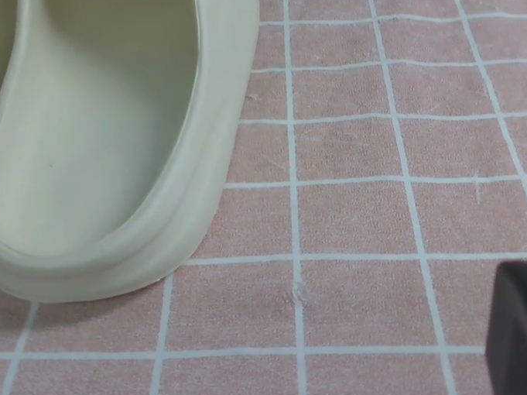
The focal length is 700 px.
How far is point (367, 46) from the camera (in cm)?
37.0
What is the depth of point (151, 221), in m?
0.25
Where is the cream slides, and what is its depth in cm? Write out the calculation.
Pixel: (101, 93)
Edges: (3, 79), (236, 130)
Size in the image = sqrt((236 - 3)^2 + (130 - 79)^2) = 239 px
Actual size: about 10.0 cm
Depth = focal length * actual size / size in the image = 700 * 10.0 / 239 = 29.3 cm
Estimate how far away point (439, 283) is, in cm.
26.2
